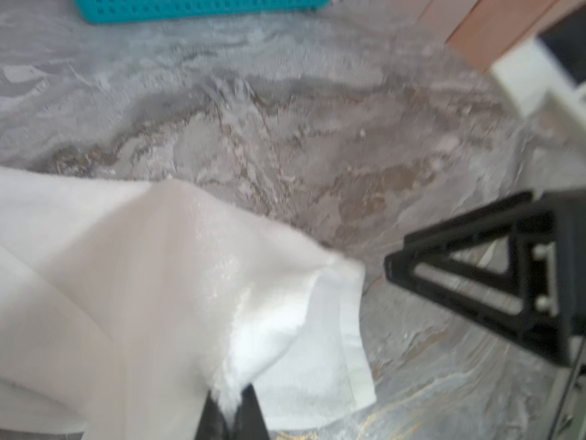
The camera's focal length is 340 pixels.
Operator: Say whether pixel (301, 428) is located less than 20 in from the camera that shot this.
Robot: Yes
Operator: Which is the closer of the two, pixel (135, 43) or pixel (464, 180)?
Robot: pixel (135, 43)
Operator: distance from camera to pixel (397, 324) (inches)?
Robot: 11.4
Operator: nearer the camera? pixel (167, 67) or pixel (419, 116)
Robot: pixel (167, 67)
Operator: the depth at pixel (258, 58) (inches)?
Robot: 13.8
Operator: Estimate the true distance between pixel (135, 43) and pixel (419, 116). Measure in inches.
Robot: 12.1
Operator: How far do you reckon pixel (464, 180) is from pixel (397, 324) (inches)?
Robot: 6.6
